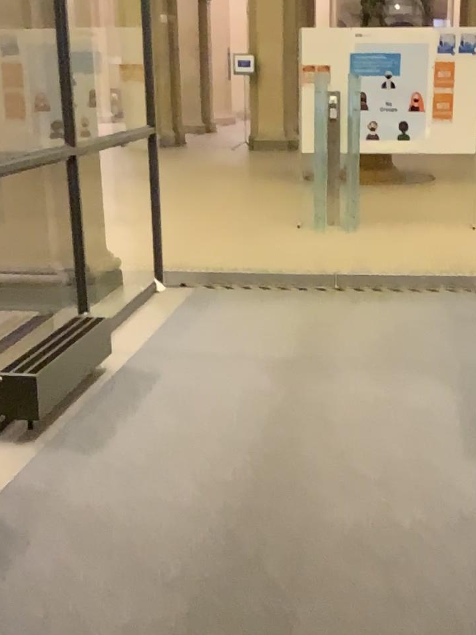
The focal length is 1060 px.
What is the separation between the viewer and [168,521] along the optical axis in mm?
3843

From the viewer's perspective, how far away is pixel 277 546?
3.62 metres

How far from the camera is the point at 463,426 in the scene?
15.6 ft

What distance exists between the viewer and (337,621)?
10.2ft

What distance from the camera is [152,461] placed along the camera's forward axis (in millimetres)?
4420

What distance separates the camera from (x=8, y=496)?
160 inches

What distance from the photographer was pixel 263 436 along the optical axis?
15.3ft

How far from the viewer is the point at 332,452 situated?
4484 millimetres

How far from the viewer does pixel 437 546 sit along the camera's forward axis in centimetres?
359
